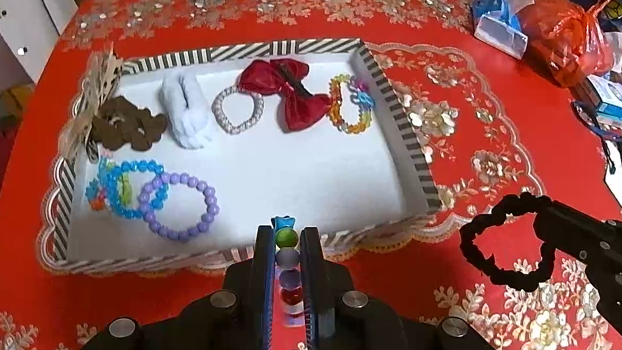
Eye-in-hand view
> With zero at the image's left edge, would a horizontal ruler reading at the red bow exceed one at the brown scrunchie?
Yes.
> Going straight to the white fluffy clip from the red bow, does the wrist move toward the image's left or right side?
Left.
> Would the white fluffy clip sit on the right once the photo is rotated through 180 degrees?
Yes.
